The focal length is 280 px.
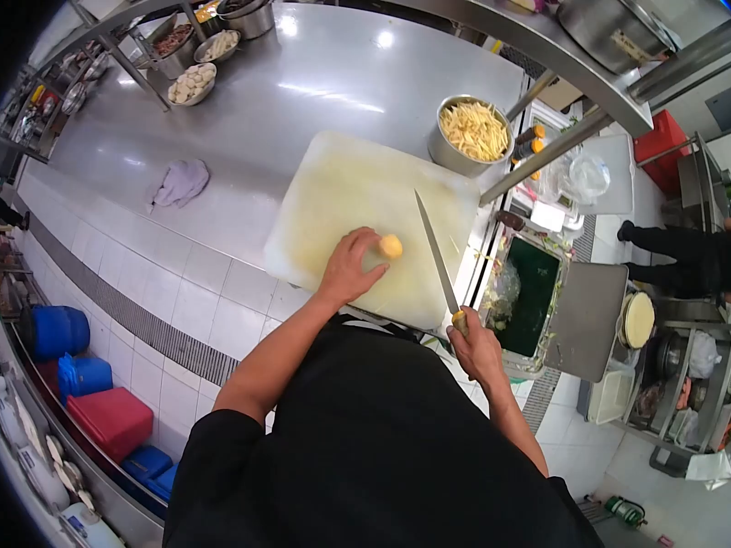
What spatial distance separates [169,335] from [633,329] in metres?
2.904

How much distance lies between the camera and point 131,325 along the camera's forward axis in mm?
1374

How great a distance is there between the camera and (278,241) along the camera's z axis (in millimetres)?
562

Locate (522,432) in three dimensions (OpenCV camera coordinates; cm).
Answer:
(25.4, 26.3, 35.8)

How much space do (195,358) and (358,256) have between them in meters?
1.541

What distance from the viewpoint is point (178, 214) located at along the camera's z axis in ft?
1.949

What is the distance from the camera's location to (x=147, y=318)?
138.9 centimetres

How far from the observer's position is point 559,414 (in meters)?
1.451

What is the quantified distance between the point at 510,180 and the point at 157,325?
6.275ft

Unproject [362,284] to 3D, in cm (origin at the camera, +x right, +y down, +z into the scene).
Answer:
(-0.5, 1.9, 50.0)

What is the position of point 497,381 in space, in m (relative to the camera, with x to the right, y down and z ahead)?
(0.211, 0.174, 0.397)

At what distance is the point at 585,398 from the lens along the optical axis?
4.313 feet

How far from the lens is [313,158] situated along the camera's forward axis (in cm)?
55.8

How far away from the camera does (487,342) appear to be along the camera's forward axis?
1.398 feet

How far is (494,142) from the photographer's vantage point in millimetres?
505

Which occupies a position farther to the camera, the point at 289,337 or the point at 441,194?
the point at 441,194

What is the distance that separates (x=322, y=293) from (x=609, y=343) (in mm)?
760

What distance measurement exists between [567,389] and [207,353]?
2.380 meters

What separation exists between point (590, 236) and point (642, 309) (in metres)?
0.678
